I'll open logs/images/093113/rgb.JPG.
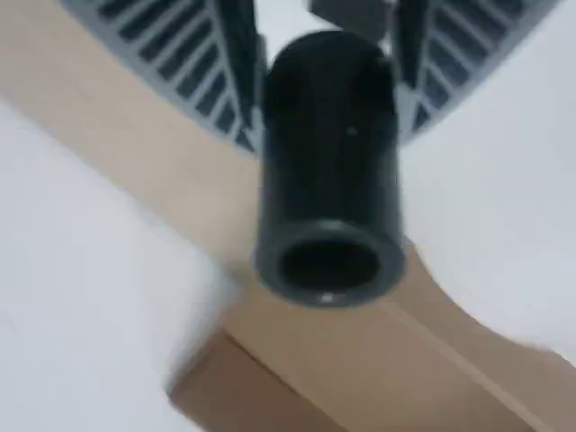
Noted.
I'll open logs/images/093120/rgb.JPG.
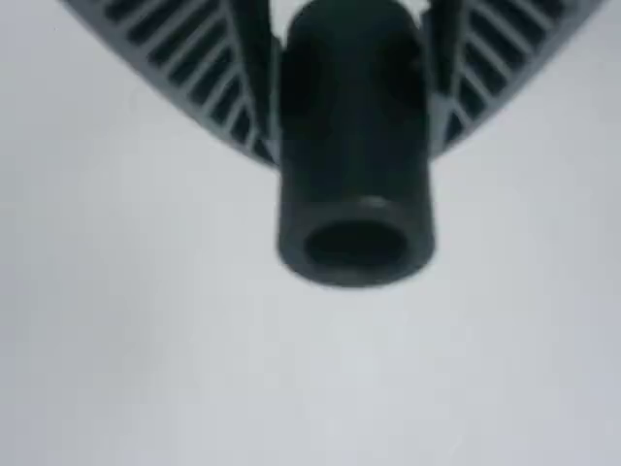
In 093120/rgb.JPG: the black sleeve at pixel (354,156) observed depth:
2.9 inches.
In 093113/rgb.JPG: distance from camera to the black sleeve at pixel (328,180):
3.5 inches.
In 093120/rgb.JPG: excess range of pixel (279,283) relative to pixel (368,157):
7.6 inches.
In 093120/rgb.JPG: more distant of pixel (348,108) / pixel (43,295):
Pixel (43,295).
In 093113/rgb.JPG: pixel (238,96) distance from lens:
3.9 inches.
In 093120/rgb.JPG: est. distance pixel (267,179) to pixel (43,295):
5.7 inches.
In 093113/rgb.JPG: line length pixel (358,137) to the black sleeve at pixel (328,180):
0.6 inches.
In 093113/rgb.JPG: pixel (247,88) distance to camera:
4.0 inches.
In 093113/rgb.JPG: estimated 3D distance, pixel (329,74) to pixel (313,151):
0.9 inches.
